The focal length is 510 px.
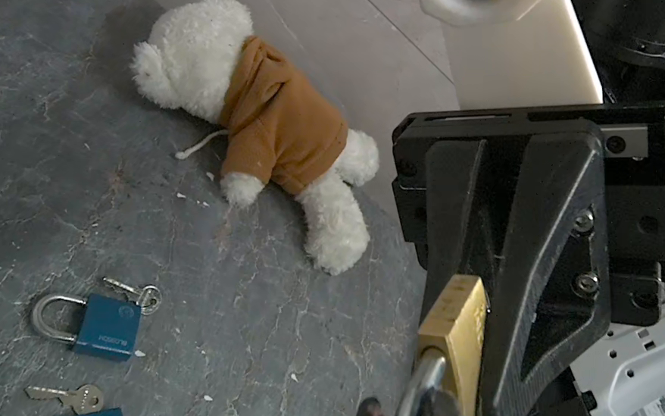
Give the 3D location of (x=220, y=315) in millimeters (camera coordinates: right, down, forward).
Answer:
(-87, 79, 453)

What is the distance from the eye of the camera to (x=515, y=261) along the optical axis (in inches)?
5.15

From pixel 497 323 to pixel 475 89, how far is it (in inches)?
3.46

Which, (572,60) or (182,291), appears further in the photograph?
(182,291)

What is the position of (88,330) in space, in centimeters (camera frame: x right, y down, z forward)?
(-15.3, 7.1, 37.1)

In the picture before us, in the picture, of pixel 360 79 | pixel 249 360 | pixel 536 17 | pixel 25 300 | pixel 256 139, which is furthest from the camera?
pixel 360 79

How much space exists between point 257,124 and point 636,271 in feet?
1.41

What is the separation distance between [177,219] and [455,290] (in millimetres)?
404

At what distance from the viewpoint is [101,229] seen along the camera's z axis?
0.44 m

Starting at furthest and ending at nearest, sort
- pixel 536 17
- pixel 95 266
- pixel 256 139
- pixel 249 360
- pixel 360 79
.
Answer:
1. pixel 360 79
2. pixel 256 139
3. pixel 249 360
4. pixel 95 266
5. pixel 536 17

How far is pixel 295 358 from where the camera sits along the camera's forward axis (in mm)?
472

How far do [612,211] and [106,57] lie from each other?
531 millimetres

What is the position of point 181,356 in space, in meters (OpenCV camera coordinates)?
(-0.106, 0.099, 0.412)

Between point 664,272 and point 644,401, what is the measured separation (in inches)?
11.85

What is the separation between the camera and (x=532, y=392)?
0.443ft

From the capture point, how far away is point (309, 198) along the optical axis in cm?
56.9

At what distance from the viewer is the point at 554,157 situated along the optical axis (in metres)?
0.14

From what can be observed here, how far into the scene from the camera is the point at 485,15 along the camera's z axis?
0.13 m

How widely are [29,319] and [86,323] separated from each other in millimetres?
32

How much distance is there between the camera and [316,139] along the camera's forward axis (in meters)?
0.56

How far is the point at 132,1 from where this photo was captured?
0.65 meters

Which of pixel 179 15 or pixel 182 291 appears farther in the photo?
pixel 179 15

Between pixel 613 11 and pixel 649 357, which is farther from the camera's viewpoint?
pixel 649 357
